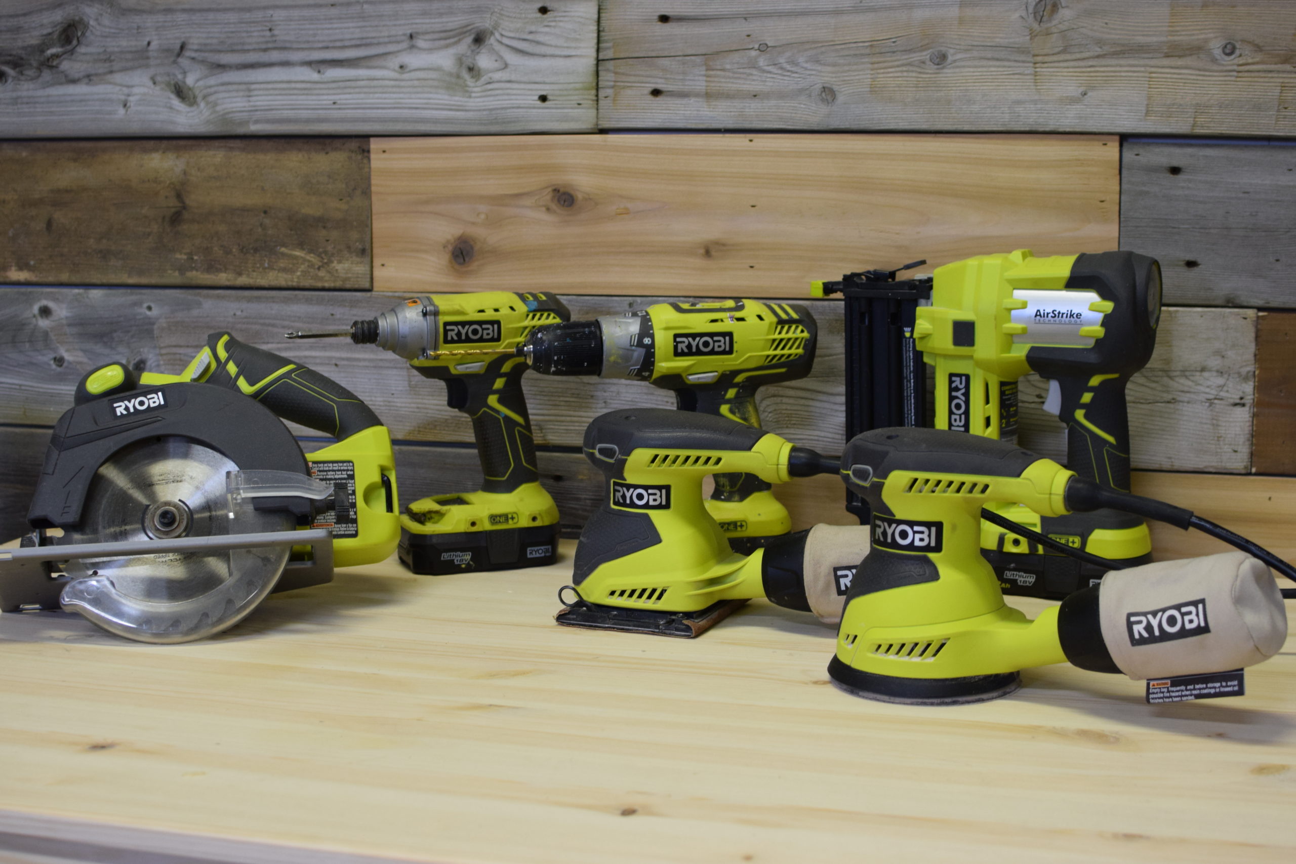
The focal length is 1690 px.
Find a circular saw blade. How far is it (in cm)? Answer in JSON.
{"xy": [163, 486], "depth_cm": 119.1}
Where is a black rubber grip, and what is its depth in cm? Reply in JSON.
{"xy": [288, 387], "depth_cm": 128.3}
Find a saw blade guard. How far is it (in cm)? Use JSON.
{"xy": [195, 577], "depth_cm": 118.6}
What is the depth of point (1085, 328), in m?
1.202
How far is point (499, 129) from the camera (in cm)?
145.9
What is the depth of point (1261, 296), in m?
1.312
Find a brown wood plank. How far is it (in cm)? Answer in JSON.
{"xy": [723, 207], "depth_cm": 141.6}
